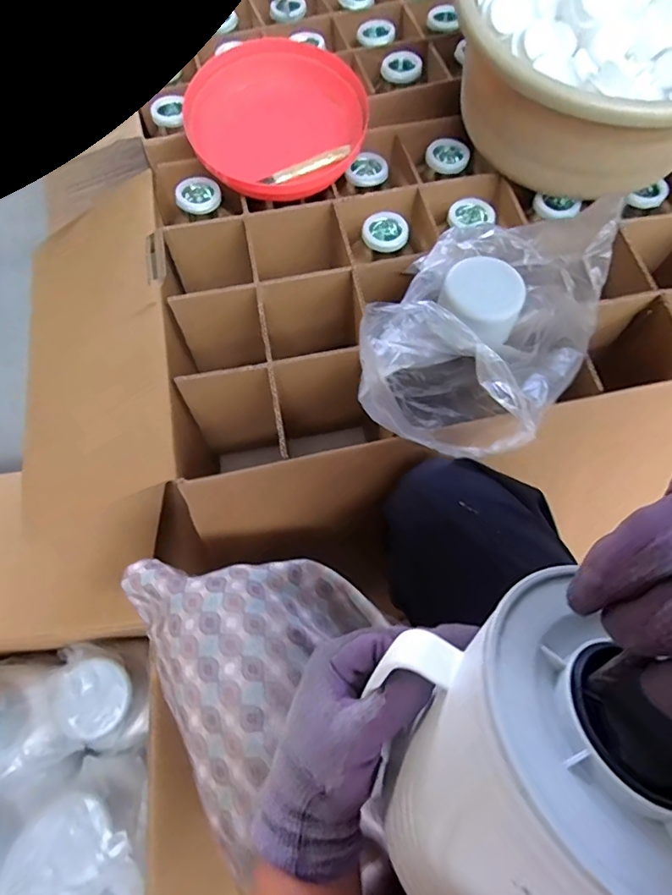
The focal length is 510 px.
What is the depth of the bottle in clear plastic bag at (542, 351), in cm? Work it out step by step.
Endpoints: (359, 327), (595, 327)
Real span ≈ 25.0 cm
Span in pixels = 595 - 359 = 236 px
Depth = focal length * real span / span in pixels = 510 * 25.0 / 236 = 54.0 cm
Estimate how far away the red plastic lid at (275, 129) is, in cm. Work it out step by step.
Endpoints: (182, 119), (368, 119)
Real span ≈ 24.8 cm
Span in pixels = 368 - 182 = 186 px
Depth = focal length * real span / span in pixels = 510 * 24.8 / 186 = 68.0 cm
